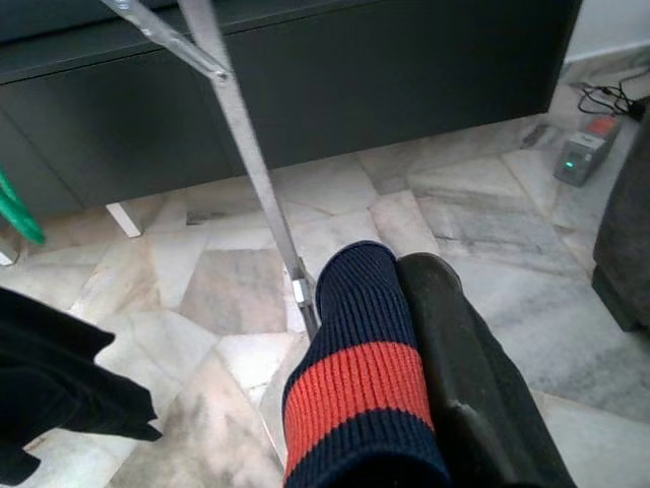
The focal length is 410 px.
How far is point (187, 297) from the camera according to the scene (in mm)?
1049

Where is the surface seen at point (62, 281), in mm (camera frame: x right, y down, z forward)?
(-746, 113, 1164)

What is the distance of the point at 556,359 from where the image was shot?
827 mm

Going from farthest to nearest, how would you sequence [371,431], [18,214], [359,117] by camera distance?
[359,117] → [18,214] → [371,431]

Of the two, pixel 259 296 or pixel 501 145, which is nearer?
pixel 259 296

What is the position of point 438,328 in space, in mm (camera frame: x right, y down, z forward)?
(19, 14, 68)

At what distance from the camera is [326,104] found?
0.866 m

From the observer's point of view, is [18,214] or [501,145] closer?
[18,214]

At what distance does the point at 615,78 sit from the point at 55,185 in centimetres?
165.0

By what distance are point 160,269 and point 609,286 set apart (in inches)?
42.00

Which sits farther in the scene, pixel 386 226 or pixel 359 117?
pixel 386 226

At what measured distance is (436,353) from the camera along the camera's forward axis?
65 millimetres

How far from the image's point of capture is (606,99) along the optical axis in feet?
4.203

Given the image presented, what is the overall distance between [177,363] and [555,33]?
1.066 meters

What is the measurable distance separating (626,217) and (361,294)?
33.59 inches

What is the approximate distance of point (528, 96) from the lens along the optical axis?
3.018ft

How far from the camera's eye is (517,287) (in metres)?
0.937

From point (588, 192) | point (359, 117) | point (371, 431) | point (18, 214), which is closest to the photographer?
point (371, 431)

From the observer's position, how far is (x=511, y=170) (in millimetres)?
1165

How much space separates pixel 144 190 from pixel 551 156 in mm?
1103

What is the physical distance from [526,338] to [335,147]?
58.5 cm

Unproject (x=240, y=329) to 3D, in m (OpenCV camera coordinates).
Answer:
(-0.200, 0.209, 0.969)

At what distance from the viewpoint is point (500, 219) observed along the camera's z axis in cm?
106.3
